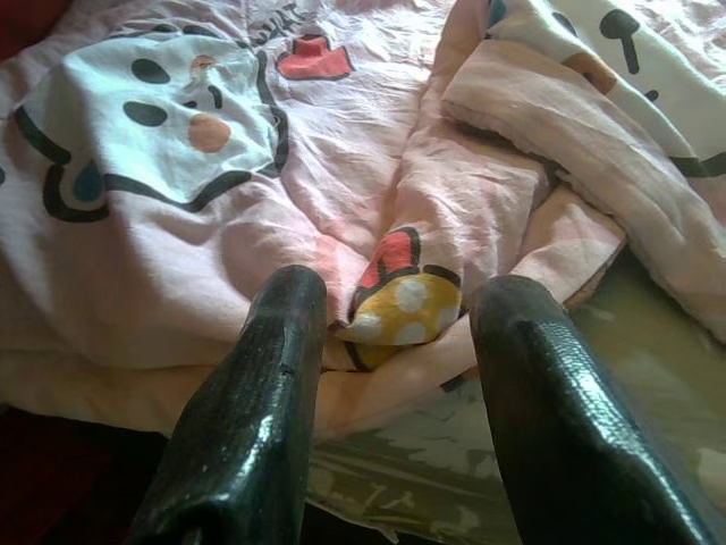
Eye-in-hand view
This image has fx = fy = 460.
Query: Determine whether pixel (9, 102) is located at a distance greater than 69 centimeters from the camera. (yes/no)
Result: no
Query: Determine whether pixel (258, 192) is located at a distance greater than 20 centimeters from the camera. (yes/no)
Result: yes
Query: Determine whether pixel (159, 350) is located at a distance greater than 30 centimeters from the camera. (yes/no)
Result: no
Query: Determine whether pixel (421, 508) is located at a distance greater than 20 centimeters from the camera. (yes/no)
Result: yes
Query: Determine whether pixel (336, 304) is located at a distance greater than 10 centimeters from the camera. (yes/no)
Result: yes
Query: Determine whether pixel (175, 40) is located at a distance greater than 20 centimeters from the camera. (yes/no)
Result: yes
